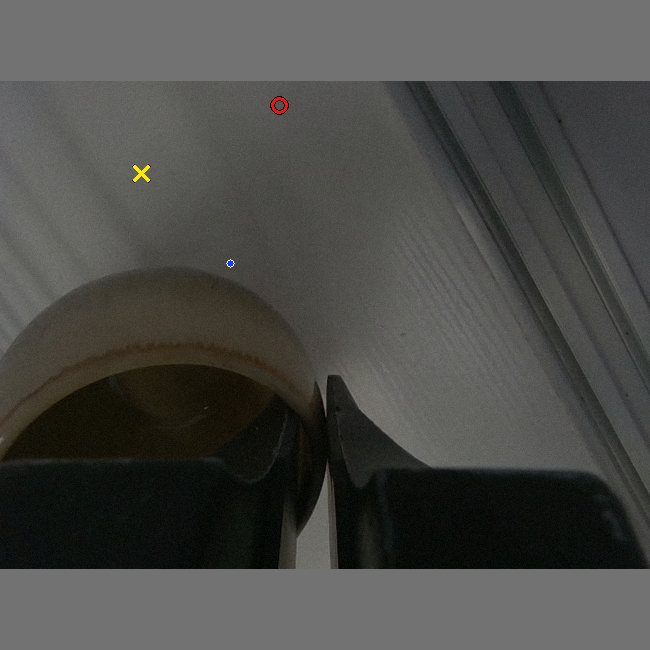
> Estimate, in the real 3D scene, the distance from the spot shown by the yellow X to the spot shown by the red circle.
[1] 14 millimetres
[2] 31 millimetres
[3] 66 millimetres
3
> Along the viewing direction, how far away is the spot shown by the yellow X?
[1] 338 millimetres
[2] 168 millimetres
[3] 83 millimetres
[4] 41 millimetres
2
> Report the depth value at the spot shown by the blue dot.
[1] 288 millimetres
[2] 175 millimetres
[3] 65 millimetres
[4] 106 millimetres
2
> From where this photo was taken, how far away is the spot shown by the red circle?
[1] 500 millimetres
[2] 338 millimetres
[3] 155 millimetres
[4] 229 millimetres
3
